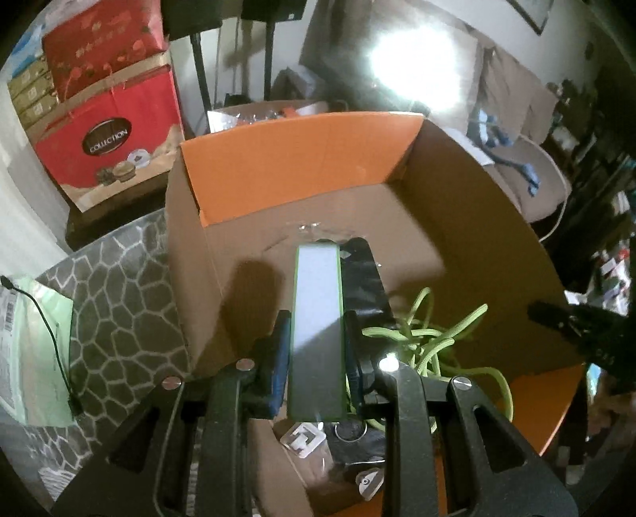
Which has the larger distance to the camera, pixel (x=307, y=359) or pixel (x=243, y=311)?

pixel (x=243, y=311)

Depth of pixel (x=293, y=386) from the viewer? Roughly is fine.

9 cm

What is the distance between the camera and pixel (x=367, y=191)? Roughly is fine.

27 cm

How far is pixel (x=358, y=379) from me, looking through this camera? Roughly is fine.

7 cm

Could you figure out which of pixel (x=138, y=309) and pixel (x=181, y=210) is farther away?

pixel (x=138, y=309)

